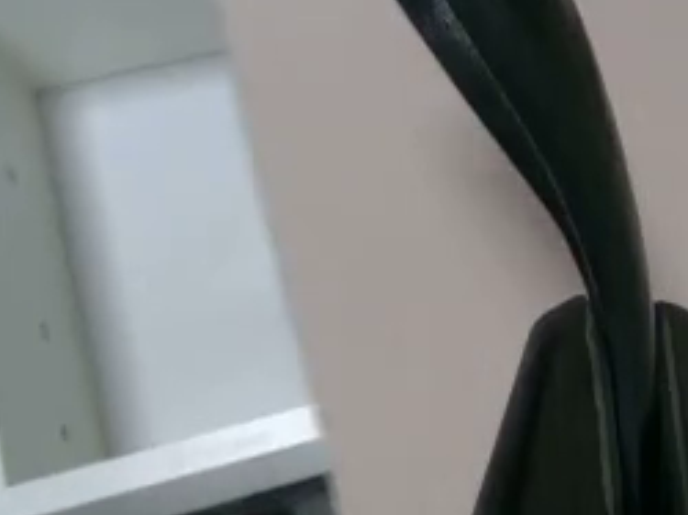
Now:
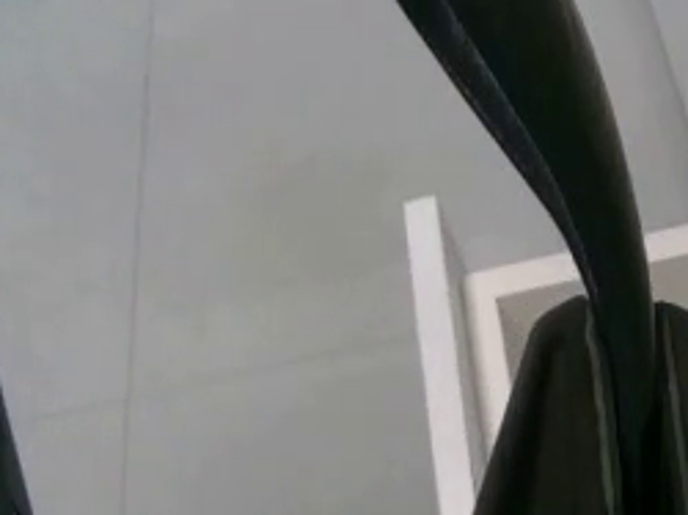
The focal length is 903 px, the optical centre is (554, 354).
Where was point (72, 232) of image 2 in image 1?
out of view
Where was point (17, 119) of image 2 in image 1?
out of view
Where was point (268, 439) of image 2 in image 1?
out of view
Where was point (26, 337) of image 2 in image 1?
out of view
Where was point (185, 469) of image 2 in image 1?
out of view
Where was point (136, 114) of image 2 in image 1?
out of view
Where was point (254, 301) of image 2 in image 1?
out of view
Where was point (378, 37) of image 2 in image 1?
out of view
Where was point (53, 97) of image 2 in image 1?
out of view
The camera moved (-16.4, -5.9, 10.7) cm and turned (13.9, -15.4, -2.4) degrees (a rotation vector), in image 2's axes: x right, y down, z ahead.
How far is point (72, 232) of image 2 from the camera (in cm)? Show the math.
In image 1: out of view, so can't triangulate
Depth ≈ 124.9 cm
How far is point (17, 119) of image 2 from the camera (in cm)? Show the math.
In image 1: out of view, so can't triangulate
Depth ≈ 136.2 cm
